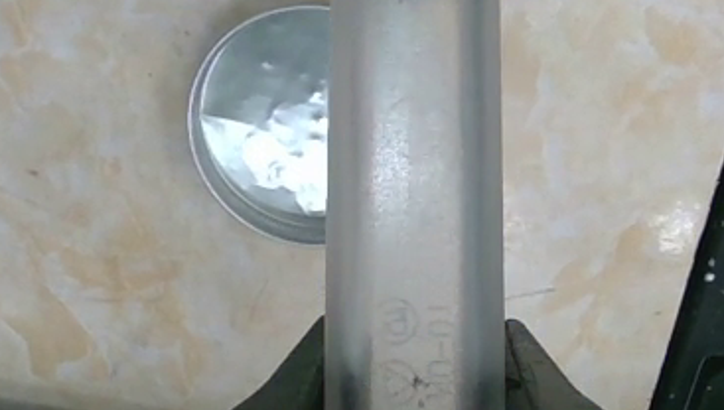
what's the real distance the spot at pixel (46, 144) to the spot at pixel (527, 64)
~6.7 in.
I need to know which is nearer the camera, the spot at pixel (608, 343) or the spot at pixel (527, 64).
The spot at pixel (527, 64).
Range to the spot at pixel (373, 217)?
~4.7 in.
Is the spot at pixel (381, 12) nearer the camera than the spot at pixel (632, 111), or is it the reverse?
The spot at pixel (381, 12).
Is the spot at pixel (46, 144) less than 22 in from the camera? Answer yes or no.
Yes.
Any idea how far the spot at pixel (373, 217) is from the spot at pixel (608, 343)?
~9.4 in.
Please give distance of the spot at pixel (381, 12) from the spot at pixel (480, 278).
~1.6 in.
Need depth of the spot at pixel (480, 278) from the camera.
~4.6 in.
